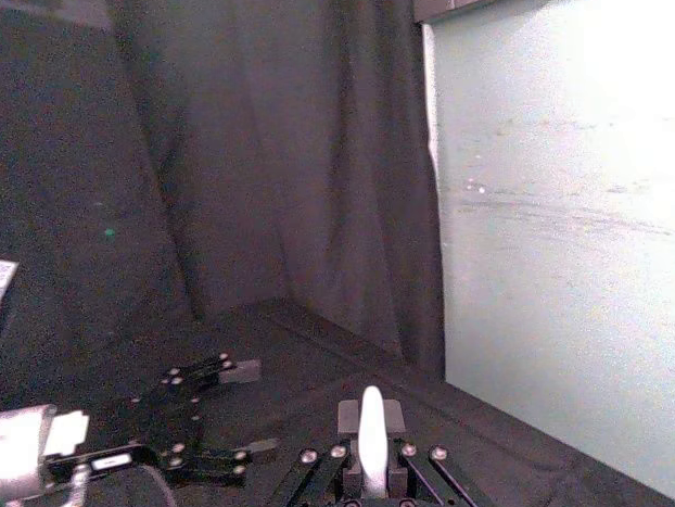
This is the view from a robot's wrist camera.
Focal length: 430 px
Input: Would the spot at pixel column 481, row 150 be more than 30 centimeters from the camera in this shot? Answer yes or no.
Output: Yes
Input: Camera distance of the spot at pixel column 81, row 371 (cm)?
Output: 65.1
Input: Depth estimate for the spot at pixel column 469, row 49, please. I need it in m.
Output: 0.711
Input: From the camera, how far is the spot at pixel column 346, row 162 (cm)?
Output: 80.7
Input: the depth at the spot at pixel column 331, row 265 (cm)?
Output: 86.2
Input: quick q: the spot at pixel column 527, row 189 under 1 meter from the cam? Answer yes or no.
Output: Yes
